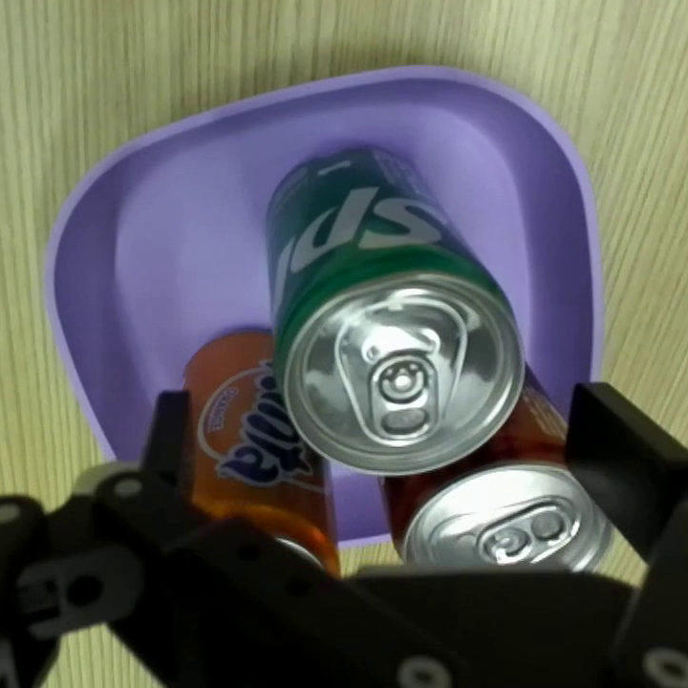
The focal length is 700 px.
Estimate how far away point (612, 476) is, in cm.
14.3
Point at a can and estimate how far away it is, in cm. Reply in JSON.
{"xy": [398, 364], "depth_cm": 15.3}
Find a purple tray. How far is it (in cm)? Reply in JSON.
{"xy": [156, 273], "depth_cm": 26.2}
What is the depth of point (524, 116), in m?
0.207
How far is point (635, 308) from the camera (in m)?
0.268
